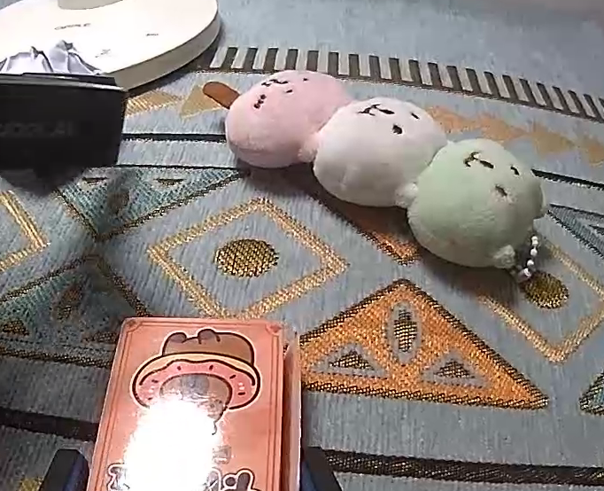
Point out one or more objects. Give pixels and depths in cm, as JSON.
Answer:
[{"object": "pink carton", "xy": [192, 432], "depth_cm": 10.5}]

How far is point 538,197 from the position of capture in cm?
16.7

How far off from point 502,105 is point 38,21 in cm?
25.7

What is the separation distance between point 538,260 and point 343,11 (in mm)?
210

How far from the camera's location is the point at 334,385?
0.14 metres

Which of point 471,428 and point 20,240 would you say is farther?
point 20,240

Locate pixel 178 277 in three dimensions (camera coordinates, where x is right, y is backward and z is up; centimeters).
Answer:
(-3.8, -16.4, -1.0)

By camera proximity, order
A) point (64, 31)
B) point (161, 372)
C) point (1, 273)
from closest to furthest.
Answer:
point (161, 372) < point (1, 273) < point (64, 31)

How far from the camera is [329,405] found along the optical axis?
0.14m

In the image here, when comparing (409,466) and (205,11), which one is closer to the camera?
(409,466)

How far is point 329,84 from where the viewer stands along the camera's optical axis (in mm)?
197

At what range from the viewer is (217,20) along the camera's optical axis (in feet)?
0.90

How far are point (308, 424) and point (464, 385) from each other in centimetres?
4.6

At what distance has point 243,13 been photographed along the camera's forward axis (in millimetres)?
312

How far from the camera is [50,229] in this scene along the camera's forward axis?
0.18 metres

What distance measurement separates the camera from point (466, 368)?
149 mm

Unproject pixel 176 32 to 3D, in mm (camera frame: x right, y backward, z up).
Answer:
(-57, -255, 108)

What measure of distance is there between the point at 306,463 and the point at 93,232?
11.2 centimetres
